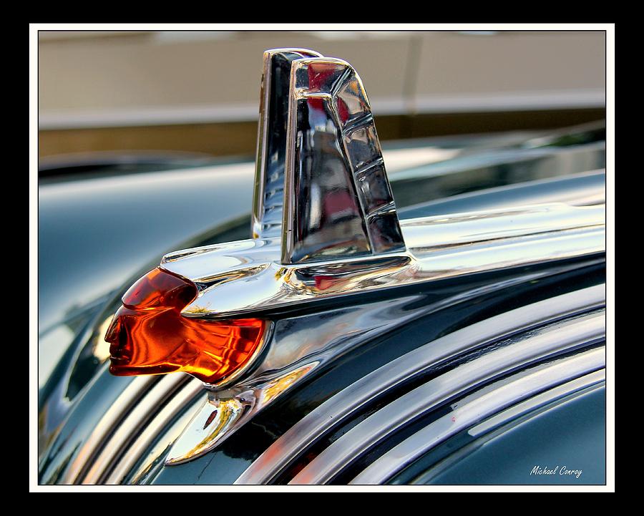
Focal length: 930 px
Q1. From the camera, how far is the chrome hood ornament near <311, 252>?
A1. around 47 centimetres

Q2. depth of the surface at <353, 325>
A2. around 48 centimetres

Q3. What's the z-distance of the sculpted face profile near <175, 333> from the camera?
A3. around 46 centimetres

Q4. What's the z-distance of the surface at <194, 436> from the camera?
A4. around 49 centimetres

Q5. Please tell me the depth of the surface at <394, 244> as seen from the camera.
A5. around 49 centimetres

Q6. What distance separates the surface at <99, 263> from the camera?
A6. around 60 centimetres

